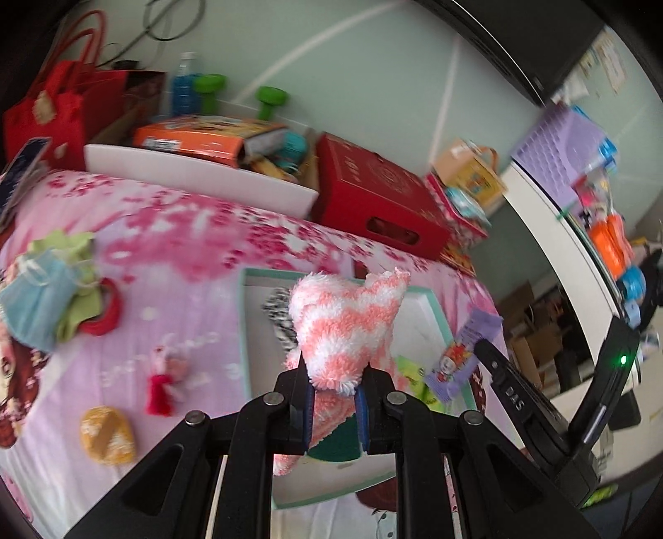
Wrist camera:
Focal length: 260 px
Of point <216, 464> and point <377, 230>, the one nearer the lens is point <216, 464>.
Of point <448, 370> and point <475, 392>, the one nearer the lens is point <448, 370>.
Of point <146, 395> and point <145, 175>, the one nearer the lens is point <146, 395>.
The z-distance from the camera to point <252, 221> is 332 mm.
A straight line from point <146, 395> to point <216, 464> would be 161 mm long.
